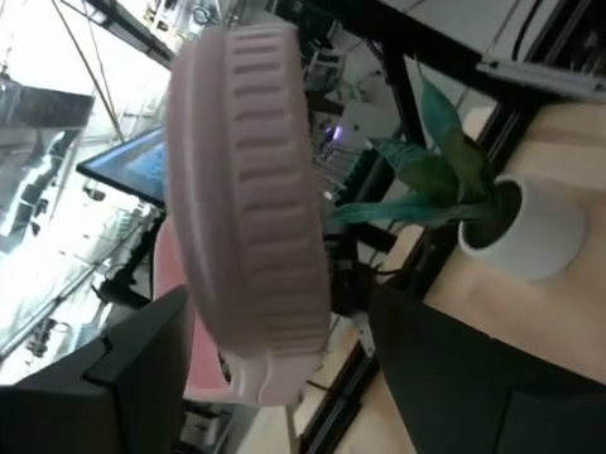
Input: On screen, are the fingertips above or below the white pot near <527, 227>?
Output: below
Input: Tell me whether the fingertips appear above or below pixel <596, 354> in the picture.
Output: above
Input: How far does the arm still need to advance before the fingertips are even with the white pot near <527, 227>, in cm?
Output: about 28.2 centimeters
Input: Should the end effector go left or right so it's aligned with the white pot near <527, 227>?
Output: right
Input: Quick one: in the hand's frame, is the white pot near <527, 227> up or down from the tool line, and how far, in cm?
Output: 7.8 centimeters down
